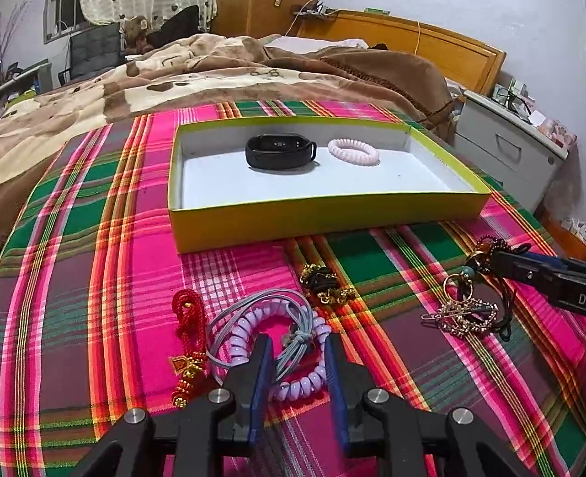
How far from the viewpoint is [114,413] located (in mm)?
92

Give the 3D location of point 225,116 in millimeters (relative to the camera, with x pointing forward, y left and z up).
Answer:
(360, 95, 173)

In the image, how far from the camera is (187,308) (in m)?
0.129

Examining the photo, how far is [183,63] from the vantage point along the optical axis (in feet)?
3.103

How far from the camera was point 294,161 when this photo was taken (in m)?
0.249

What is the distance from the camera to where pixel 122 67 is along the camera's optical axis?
34.93 inches

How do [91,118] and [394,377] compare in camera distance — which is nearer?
[394,377]

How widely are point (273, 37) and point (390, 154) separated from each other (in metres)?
1.867

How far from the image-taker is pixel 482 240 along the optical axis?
20.3 centimetres

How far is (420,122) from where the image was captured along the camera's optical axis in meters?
0.748

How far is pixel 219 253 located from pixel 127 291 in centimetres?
6.3

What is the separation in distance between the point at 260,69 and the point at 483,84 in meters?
0.963

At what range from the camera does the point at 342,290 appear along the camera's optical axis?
0.525 ft

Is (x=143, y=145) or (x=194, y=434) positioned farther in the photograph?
(x=143, y=145)

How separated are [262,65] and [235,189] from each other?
1031 mm

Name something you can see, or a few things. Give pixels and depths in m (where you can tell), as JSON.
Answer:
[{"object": "dark chair", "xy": [93, 52]}, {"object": "lilac coil tie", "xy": [279, 348]}, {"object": "rumpled brown blanket", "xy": [212, 72], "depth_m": 0.879}]

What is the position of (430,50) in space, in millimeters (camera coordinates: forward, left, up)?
(1063, -673, 979)

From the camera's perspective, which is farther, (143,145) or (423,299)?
(143,145)
